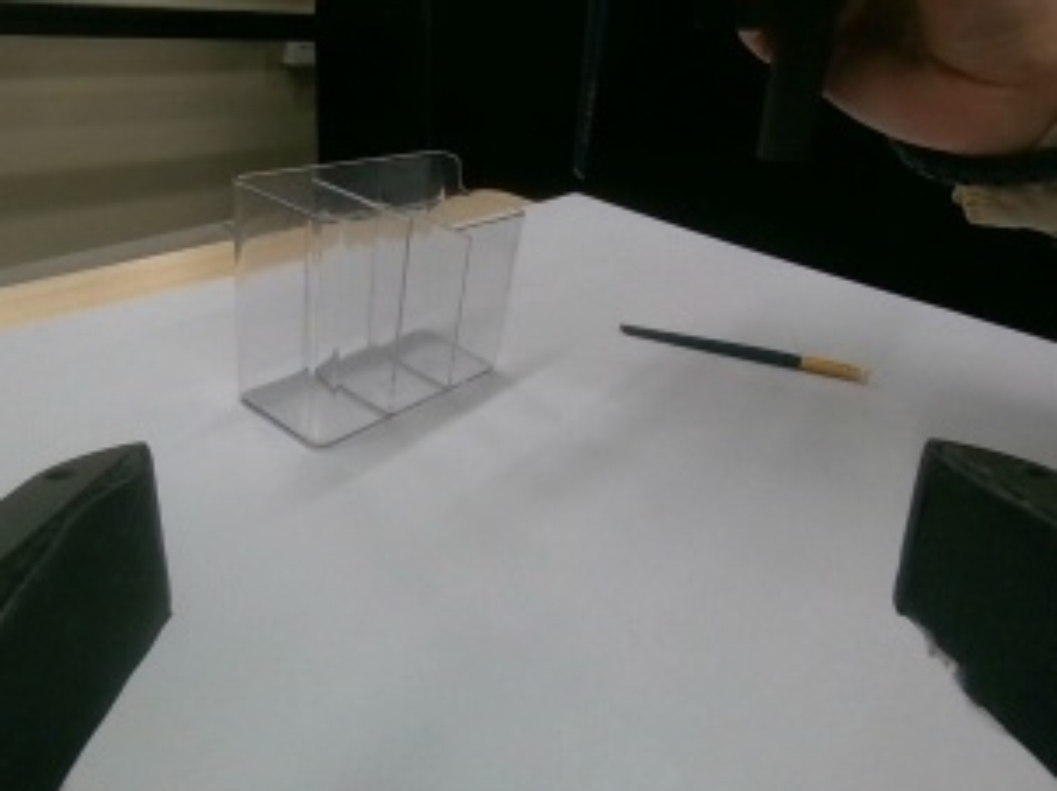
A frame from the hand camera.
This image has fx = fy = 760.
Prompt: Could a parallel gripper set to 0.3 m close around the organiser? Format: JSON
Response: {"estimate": true}

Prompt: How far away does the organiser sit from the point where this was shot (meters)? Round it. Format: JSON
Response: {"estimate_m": 0.30}

